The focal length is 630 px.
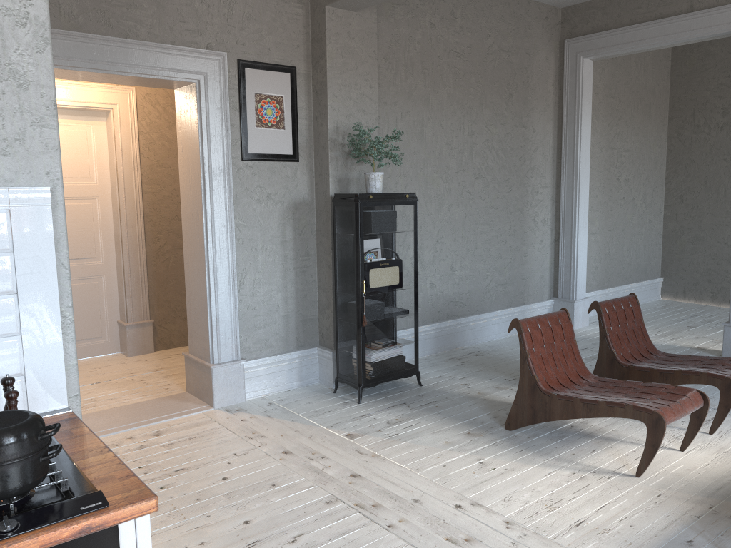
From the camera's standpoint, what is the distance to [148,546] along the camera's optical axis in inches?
54.4

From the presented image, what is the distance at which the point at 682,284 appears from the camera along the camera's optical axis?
8.15m

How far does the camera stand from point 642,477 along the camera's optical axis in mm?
3283

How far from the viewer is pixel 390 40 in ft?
16.7

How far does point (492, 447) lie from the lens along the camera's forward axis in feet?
12.0

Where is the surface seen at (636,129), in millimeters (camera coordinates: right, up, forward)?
(2939, 1744, 7628)

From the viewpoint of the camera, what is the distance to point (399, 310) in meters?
4.61

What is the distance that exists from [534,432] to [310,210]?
7.39 feet

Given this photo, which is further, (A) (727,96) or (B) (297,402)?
(A) (727,96)

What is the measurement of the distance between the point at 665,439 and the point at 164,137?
15.7ft

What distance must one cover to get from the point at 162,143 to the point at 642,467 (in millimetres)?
4761

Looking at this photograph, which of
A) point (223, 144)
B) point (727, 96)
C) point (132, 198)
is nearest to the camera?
point (223, 144)

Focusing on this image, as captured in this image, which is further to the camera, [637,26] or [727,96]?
[727,96]

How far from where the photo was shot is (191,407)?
14.3 feet

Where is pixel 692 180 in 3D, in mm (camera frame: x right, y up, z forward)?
(3761, 1177, 7926)

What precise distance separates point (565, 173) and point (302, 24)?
10.7 ft

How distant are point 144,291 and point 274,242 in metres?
1.90

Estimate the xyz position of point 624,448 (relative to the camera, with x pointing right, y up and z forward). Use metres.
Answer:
(1.34, -1.00, 3.64)

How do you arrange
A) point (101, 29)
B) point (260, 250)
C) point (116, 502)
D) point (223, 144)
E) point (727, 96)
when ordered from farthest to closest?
point (727, 96), point (260, 250), point (223, 144), point (101, 29), point (116, 502)

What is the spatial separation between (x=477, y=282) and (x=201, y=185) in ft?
9.37

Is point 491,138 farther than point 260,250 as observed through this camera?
Yes

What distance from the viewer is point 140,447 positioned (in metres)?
3.72

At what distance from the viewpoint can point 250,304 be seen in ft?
14.8
